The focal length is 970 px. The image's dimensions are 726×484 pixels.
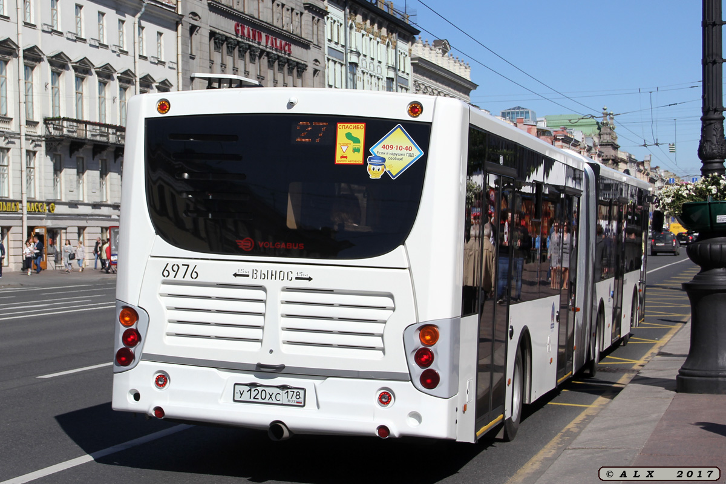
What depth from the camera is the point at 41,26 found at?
45.2 metres

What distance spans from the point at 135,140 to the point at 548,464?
12.9ft

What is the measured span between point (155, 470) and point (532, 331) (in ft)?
11.9

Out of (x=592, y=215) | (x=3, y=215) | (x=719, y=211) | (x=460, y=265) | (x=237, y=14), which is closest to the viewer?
(x=460, y=265)

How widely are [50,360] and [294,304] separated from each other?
7048 mm

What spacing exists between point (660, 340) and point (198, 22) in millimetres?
47265

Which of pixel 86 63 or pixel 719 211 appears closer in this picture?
pixel 719 211

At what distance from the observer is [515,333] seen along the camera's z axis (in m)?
7.98

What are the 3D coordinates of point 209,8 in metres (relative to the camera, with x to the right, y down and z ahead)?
(-9.63, -14.65, 60.72)

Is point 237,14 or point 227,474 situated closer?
point 227,474

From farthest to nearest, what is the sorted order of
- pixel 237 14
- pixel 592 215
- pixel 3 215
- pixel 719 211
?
pixel 237 14 → pixel 3 215 → pixel 592 215 → pixel 719 211

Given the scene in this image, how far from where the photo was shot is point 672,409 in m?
8.99

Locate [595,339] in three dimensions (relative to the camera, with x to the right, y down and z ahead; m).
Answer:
(3.06, 1.29, 12.72)

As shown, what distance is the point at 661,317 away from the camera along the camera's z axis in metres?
22.6

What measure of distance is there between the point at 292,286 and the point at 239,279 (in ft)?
1.26

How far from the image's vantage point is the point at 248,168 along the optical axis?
21.6 ft

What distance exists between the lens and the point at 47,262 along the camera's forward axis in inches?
1795

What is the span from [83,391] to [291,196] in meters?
4.64

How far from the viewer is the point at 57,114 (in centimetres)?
4662

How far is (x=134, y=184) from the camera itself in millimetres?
6832

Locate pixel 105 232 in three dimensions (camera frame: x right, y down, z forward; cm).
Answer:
(-1333, -52, 5006)

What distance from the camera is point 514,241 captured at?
7.87 metres

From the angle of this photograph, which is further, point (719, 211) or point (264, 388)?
point (719, 211)
